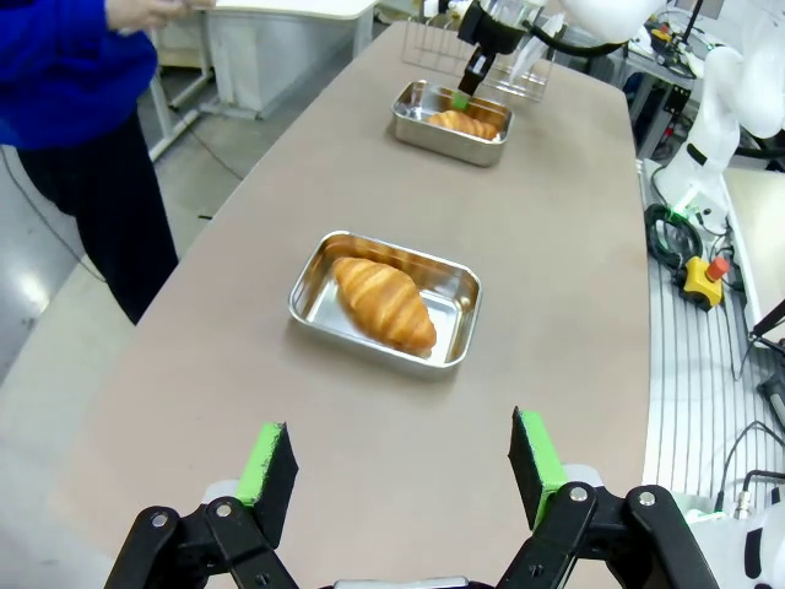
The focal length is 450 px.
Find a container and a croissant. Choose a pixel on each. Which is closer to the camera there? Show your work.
Container: pixel (450, 291), depth ≈ 51.2 cm
Croissant: pixel (383, 300), depth ≈ 46.5 cm
Compare the depths: 46.5 < 51.2
Closer to the camera: croissant
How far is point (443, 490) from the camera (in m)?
0.40
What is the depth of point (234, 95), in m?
2.10
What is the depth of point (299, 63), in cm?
223.2
